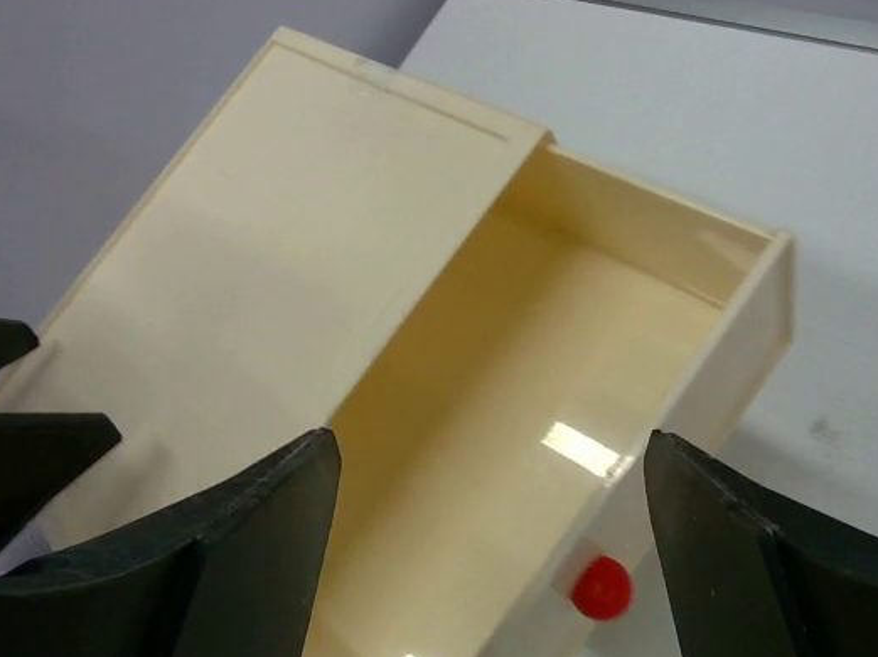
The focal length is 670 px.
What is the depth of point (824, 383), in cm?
38.3
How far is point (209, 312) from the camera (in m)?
0.265
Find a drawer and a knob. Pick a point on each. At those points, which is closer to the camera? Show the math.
Drawer: pixel (511, 391), depth ≈ 27.6 cm
Knob: pixel (602, 587), depth ≈ 20.1 cm
Comparison: 20.1 < 27.6
Answer: knob
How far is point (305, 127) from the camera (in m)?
0.284
